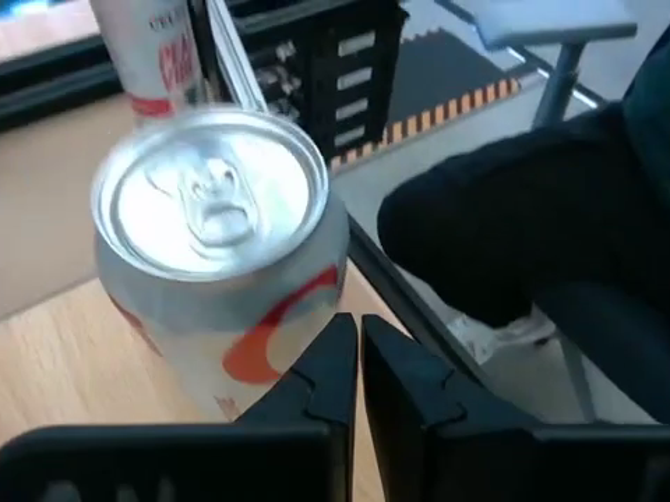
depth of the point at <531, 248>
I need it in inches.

19.9 inches

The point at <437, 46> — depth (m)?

1.893 meters

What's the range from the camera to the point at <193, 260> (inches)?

4.1 inches

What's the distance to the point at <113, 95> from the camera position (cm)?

38.1 centimeters

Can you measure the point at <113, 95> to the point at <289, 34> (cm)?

17.0 centimeters

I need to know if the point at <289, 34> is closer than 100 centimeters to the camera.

Yep

